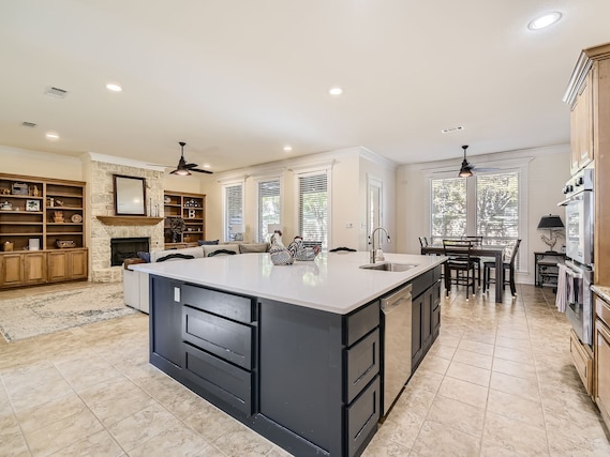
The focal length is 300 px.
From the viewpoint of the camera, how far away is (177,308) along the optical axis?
7.90ft

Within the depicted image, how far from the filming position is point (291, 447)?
1661mm

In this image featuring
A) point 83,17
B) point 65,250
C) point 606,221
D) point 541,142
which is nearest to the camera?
point 606,221

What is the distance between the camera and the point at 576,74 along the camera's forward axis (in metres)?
2.13

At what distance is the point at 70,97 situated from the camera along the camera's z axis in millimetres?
3808

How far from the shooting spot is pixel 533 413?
1974 mm

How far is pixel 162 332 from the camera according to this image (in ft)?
8.57

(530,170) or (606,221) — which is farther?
(530,170)

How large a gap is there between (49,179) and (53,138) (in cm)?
136

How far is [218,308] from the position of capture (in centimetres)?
202

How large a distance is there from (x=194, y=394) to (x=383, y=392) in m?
1.42

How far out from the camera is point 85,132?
17.2 ft

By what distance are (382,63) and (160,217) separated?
6.94m

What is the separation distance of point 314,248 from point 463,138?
401 centimetres

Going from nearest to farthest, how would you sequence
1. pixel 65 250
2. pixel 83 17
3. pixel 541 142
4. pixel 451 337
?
1. pixel 83 17
2. pixel 451 337
3. pixel 541 142
4. pixel 65 250

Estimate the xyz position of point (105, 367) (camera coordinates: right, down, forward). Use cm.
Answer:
(-179, 126, 272)

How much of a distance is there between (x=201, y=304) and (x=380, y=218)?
555 cm

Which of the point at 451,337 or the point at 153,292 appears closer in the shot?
the point at 153,292

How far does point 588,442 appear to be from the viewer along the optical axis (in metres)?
1.69

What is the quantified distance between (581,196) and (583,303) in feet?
2.40

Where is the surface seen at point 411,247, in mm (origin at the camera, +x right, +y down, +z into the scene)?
(2751, 496, 7553)

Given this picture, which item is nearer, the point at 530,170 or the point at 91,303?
the point at 91,303

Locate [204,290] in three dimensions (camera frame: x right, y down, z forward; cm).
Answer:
(-72, 44, 214)
